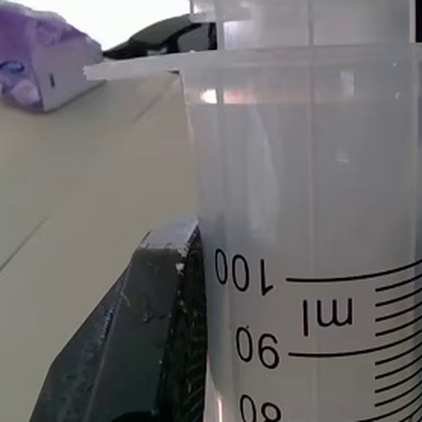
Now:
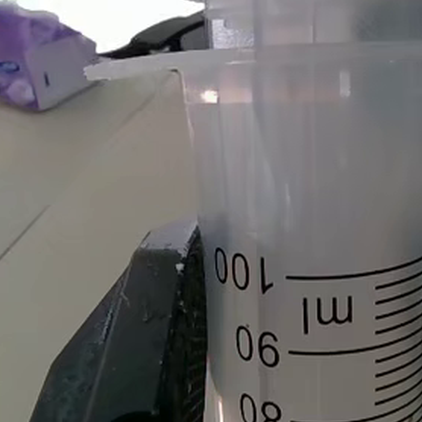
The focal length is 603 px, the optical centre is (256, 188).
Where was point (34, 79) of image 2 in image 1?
[39, 80]
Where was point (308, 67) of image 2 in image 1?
moved
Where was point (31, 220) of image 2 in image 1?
[38, 223]
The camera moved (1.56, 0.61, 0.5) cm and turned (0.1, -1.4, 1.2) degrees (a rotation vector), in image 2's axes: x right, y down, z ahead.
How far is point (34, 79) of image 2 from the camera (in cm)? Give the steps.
In image 1: (39, 80)
Lens distortion: small
Corrected for the turn = (39, 80) rotated by (-0.1, 1.4, -1.2) degrees = (53, 86)
Disparity in x = 53 - 34 = 19 px
Pixels from centre = 53 - 256 = -203 px
Depth = (focal length · move right - pixels from centre · move ahead) / disparity = (603 · 1.56 - (-203) · 0.5) / 19 = (940.68 - (-101.5)) / 19 = 1042.18 / 19 = 54.9 cm
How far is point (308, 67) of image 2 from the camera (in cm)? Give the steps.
In image 1: it moved, so can't triangulate
Depth by eye ≈ 7.3 cm
